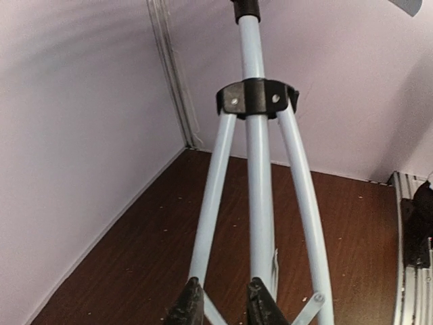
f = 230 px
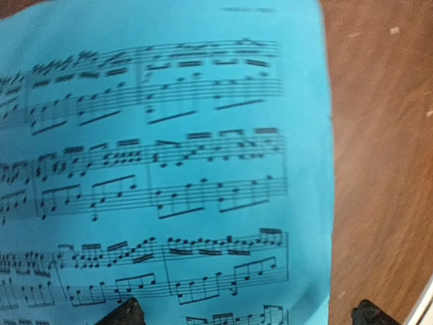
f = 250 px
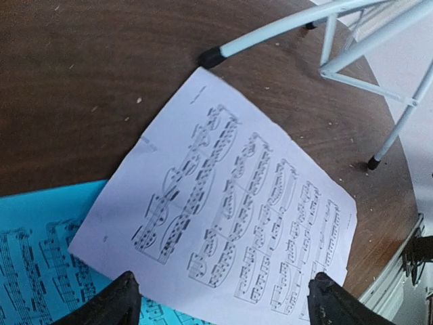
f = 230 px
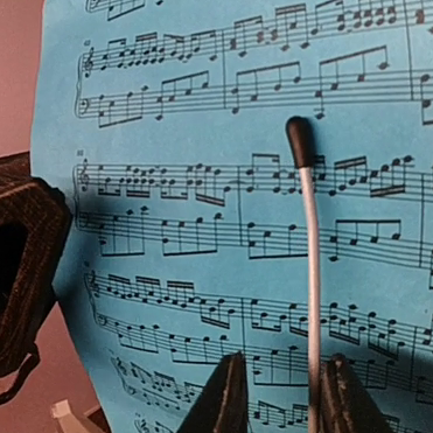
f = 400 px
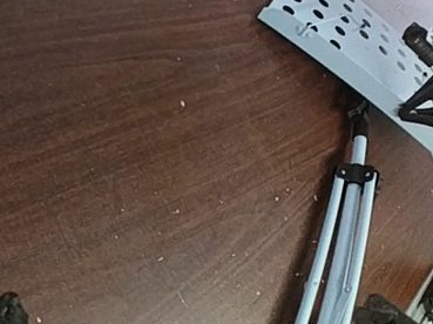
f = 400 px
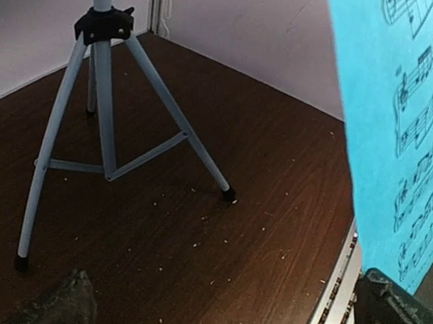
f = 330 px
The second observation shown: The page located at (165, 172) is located 6.7cm from the end effector's fingertips.
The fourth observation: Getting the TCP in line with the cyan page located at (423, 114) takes 2.9cm to the right and 6.4cm up.
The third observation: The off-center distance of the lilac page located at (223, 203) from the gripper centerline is 0.1cm to the left.
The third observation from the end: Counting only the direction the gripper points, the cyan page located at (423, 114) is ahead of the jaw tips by 1.3cm.
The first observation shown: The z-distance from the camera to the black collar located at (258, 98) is 16.3cm.
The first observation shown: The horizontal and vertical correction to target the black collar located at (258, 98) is 2.4cm to the right and 6.7cm up.
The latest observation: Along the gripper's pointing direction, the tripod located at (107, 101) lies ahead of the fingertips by 29.1cm.
